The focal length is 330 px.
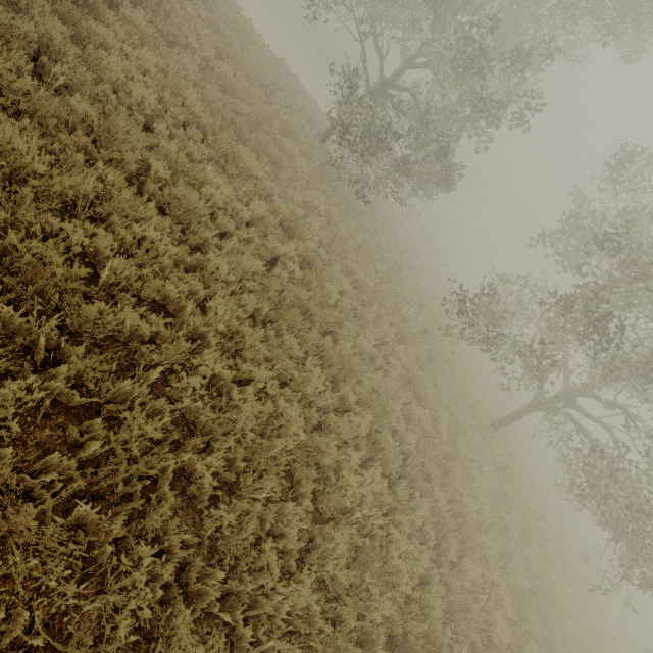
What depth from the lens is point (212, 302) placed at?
4527mm

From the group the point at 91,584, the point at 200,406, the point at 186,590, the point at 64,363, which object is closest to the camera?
the point at 91,584

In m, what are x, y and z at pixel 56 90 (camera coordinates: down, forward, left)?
(-3.59, 4.97, 4.11)

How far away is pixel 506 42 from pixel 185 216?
20090mm

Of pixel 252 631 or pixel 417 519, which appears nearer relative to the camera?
pixel 252 631

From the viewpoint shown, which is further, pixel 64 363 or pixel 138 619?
pixel 64 363

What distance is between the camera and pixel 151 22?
8336 millimetres

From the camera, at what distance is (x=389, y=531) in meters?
5.53

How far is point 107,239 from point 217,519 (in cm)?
349

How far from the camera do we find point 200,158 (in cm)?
679

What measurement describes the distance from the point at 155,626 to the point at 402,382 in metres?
7.48

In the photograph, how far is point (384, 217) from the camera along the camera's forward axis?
1947 centimetres

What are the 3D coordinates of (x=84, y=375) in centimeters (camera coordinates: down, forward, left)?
(48, 314, 233)

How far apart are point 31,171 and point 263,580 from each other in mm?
5053

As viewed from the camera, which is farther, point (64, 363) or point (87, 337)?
point (87, 337)

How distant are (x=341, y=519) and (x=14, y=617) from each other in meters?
3.72

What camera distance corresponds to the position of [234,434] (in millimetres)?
4406

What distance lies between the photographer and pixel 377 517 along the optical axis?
17.3 feet

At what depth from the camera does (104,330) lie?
11.7 ft

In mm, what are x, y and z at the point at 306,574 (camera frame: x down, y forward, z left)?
(3010, 3955, 241)

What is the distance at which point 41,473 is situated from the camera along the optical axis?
273cm

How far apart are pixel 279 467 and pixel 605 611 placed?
19514mm

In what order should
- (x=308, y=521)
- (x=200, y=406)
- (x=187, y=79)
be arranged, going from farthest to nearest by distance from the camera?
(x=187, y=79), (x=308, y=521), (x=200, y=406)
